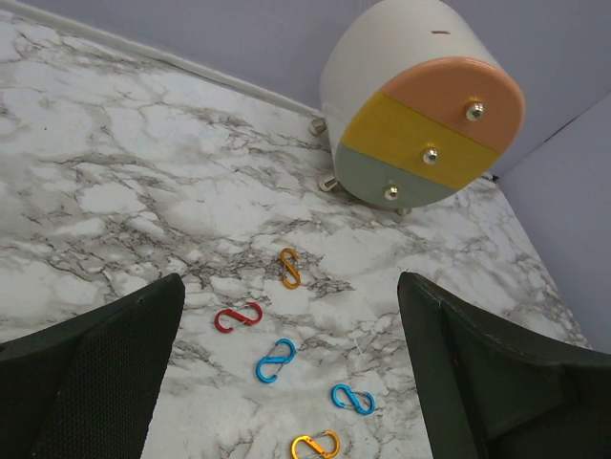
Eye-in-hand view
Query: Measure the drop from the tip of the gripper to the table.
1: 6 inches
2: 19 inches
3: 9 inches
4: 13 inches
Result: 3
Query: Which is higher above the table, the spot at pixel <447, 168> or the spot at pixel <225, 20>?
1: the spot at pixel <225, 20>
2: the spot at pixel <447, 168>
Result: 2
